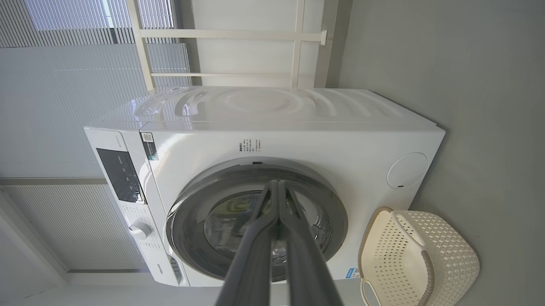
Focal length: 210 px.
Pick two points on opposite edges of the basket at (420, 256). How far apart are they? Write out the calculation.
Physical span: about 30.1 cm
Opposite edges: (358, 256), (476, 256)
Span in pixels = 476 - 358 = 118 px
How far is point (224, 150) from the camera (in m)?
0.440
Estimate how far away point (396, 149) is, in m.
0.469
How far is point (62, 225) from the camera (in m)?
1.592
